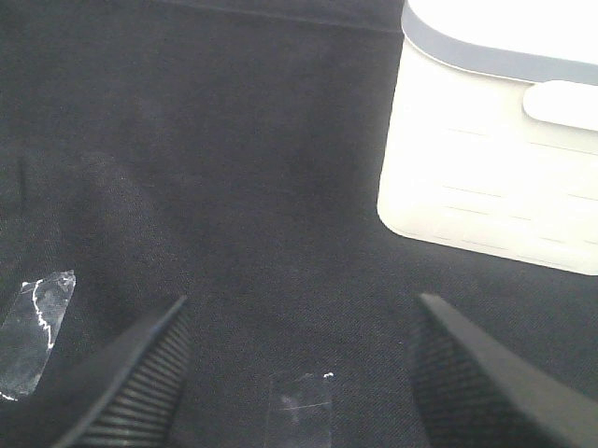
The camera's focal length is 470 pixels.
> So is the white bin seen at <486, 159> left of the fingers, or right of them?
right
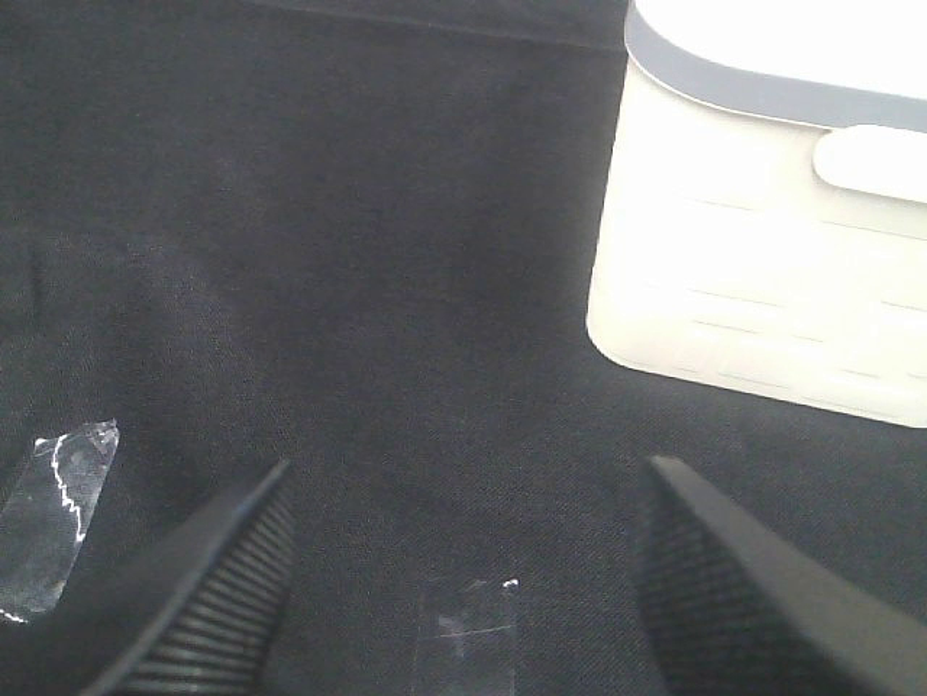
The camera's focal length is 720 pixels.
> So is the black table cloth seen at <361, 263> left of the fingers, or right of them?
left
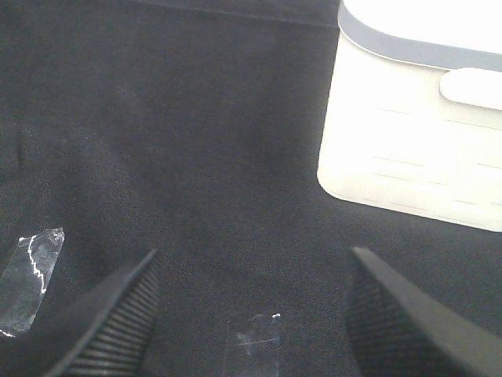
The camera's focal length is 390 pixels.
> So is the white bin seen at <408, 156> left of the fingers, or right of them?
right
